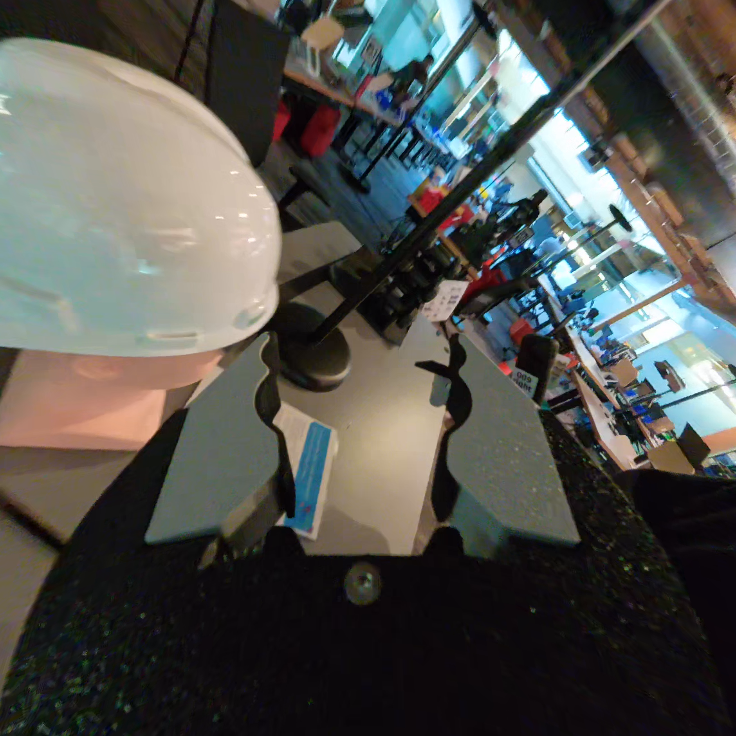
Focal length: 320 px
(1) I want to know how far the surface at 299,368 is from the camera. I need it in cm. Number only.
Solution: 66.2
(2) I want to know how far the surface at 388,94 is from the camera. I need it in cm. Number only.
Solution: 405.0
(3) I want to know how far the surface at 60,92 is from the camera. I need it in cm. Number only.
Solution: 16.6
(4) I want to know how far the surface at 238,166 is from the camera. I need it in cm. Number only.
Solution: 23.1
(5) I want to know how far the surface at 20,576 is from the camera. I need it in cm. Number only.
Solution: 31.0
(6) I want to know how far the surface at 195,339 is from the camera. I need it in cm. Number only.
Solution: 24.8
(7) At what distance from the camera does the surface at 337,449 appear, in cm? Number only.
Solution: 65.3
